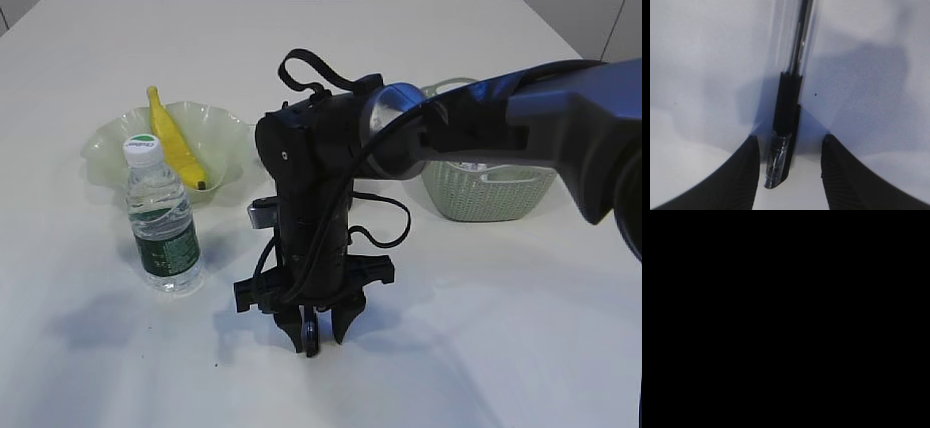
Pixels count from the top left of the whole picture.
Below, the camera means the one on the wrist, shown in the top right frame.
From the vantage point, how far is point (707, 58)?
99 millimetres

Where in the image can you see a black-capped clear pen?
(787,113)

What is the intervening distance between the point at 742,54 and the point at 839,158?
0.063 meters

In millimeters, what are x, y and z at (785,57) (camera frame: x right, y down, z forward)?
(-2, -18, 99)

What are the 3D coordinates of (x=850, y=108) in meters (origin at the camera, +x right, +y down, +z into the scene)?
(0.031, 0.006, 0.111)

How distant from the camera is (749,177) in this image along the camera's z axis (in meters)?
0.096

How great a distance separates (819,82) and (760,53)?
31 millimetres

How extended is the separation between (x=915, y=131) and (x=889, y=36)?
5.6 cm

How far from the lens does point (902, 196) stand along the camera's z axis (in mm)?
65

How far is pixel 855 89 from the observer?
0.350 feet

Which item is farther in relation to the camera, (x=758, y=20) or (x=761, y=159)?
(x=761, y=159)

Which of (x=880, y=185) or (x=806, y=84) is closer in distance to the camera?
(x=880, y=185)

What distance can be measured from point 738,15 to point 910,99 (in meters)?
0.092

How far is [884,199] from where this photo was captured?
0.063m

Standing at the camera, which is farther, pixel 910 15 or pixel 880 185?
pixel 910 15

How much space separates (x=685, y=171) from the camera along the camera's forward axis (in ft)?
0.422

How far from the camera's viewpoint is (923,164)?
12.7 cm

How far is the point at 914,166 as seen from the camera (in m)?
0.128
